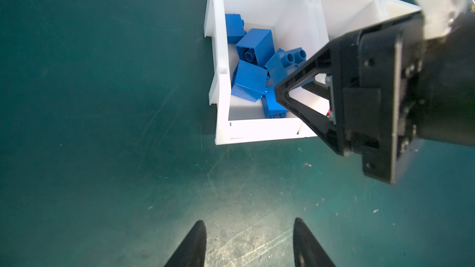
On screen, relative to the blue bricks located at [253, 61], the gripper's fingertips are lower.
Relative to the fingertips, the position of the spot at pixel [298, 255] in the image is lower.
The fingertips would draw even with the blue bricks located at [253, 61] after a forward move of 0.176 metres.
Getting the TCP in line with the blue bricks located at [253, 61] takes 0.008 metres right and 0.047 metres up.
